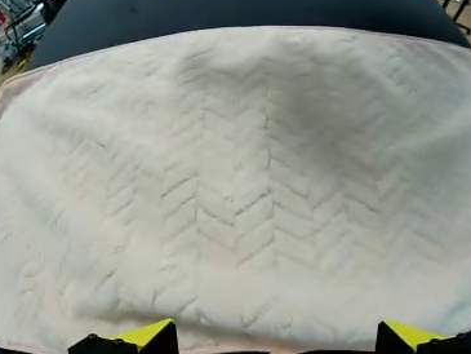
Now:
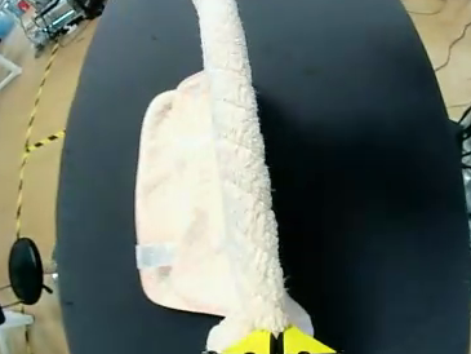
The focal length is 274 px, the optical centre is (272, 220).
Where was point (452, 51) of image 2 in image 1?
hidden
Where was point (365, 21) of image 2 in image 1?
[416, 16]
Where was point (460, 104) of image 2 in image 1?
hidden
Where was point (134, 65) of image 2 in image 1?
[103, 39]
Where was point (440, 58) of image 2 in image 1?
hidden
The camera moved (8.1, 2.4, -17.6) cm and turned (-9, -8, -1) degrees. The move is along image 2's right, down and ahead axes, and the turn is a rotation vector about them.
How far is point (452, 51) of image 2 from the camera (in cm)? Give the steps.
Match in image 1: hidden, so can't triangulate
Depth by eye ≈ 104.5 cm
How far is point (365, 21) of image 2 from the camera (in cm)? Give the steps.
Match in image 1: (416, 16)
Lens distortion: too large to triangulate
Depth by eye ≈ 36.4 cm
